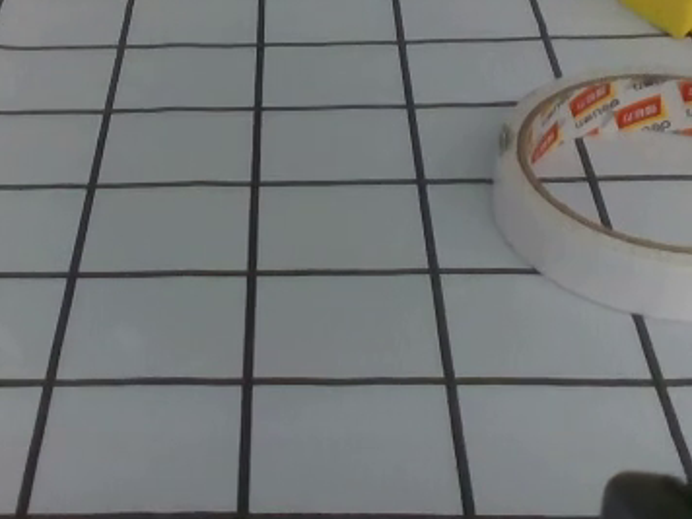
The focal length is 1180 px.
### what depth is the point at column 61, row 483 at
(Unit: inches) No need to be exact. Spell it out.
Eleven inches

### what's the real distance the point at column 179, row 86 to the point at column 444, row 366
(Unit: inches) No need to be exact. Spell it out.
Six inches

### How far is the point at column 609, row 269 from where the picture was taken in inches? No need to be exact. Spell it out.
Thirteen inches

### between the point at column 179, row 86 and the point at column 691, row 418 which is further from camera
The point at column 179, row 86

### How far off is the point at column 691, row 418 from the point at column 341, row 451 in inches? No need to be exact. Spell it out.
Three inches

